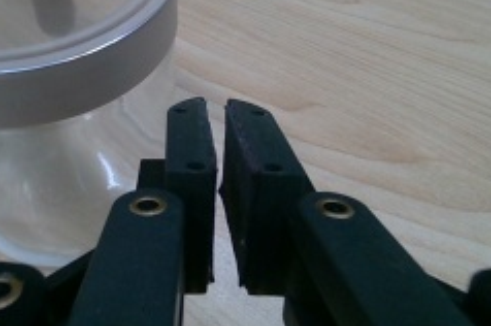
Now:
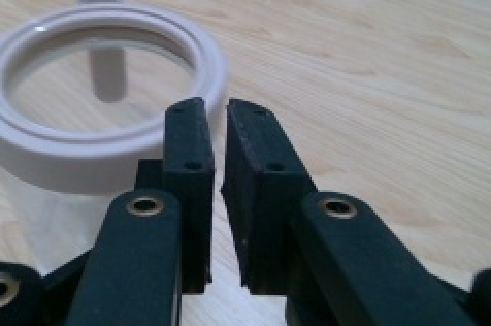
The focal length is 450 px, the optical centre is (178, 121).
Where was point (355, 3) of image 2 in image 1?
out of view
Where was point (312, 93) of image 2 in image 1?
[290, 24]
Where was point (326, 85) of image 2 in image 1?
[307, 15]
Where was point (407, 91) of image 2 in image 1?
[395, 20]
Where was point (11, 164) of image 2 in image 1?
out of view
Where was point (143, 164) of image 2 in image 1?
on the gripper
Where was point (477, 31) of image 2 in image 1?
out of view
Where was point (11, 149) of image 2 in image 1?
out of view
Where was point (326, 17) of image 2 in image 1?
out of view
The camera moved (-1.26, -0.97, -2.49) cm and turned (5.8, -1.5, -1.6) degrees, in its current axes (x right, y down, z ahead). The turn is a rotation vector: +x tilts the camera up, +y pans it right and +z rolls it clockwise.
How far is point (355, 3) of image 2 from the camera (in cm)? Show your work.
Match in image 1: out of view, so can't triangulate
Depth ≈ 36.5 cm
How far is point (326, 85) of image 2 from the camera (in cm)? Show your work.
Match in image 1: (307, 15)
Lens distortion: small
With the camera's turn undone = (307, 15) rotated by (-5.8, 1.5, 1.6) degrees = (320, 65)
Shift in y = 65 − 85 = -20 px
Pixels from centre = 65 − 121 = -56 px
Depth = (focal length × move down − pixels from centre × move ahead) / shift = (450 × (-0.97) − (-56) × (-2.49)) / (-20) = (-436.5 − 139.44) / (-20) = -575.94 / (-20) = 28.8 cm
